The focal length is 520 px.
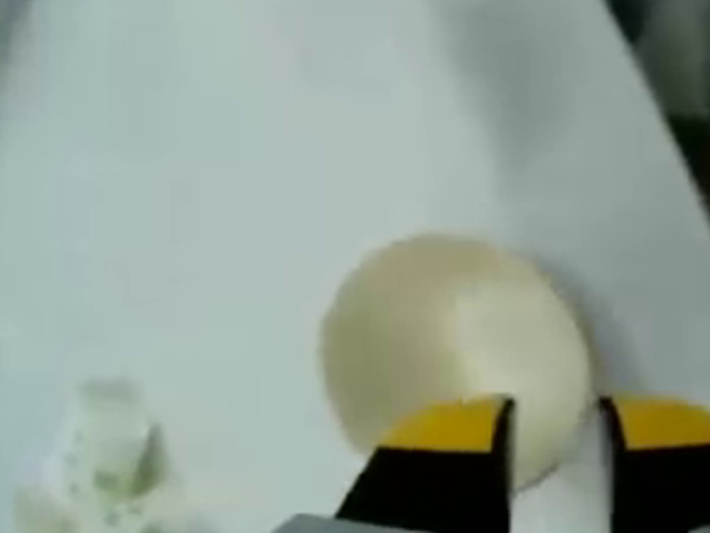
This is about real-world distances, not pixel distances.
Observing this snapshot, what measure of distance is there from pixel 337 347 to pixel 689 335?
0.149 meters

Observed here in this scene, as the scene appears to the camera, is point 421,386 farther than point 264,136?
No

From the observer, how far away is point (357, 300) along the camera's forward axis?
14.7 centimetres

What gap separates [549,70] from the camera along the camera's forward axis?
0.218 meters

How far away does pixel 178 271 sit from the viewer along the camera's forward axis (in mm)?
314

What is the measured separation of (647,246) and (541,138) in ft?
0.224

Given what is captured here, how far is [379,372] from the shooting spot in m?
0.149

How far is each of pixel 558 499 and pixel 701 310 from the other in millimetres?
109

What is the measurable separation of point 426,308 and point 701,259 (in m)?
0.131

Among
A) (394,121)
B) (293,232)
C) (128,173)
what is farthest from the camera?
(128,173)

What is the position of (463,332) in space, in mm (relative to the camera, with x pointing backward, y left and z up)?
(-143, -29, -19)

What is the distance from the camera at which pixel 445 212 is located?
0.780 feet

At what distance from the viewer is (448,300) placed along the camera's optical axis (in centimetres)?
14.3

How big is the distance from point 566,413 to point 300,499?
194 millimetres

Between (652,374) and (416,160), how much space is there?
146 millimetres

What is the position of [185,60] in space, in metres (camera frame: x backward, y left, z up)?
(-0.325, 0.124, 0.128)

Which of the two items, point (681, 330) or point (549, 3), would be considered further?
point (549, 3)

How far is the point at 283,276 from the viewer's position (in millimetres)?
277

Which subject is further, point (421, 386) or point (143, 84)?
point (143, 84)

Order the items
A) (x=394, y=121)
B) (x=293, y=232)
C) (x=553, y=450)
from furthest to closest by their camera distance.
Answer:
(x=293, y=232)
(x=394, y=121)
(x=553, y=450)

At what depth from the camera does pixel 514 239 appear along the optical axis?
0.223m

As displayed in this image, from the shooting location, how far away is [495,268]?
13.6 cm

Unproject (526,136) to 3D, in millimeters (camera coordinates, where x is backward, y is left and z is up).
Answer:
(-222, -77, 59)
